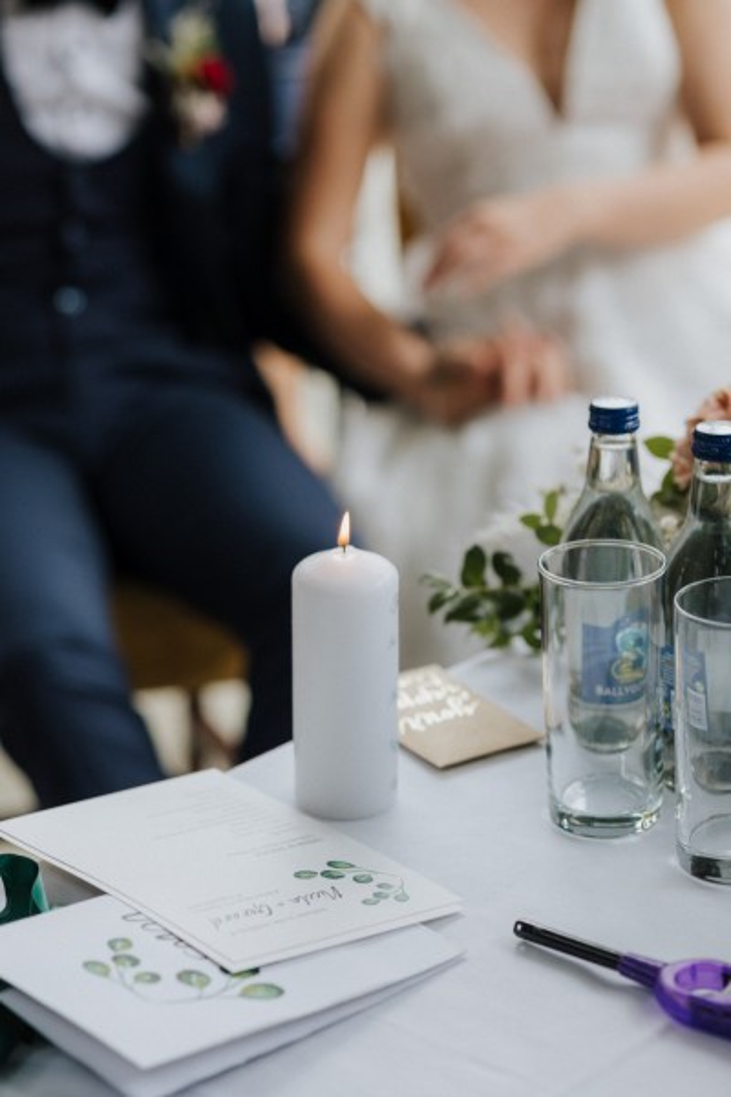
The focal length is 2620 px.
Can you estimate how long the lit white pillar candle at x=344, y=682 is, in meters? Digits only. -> 0.16
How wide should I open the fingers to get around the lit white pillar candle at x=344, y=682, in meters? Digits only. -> 0.06
